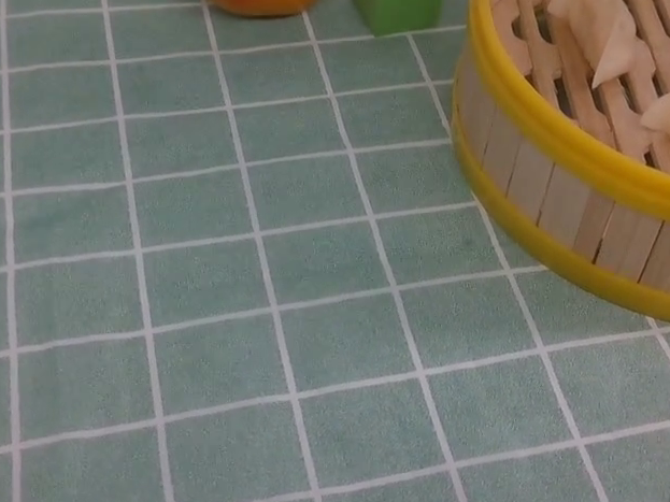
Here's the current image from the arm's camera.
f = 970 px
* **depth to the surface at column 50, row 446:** 33.1 cm.
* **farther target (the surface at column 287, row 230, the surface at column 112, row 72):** The surface at column 112, row 72.
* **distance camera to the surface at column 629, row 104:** 42.3 cm.
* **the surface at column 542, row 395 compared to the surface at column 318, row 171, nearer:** The surface at column 542, row 395.
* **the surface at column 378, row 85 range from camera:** 46.0 cm.
